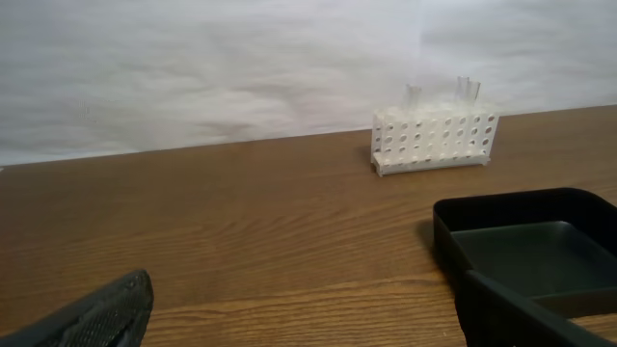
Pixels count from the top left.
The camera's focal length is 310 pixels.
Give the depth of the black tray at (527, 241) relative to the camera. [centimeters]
34.2 centimeters
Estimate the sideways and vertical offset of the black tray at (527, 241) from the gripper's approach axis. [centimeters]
23.6 centimeters to the right, then 14.5 centimeters down
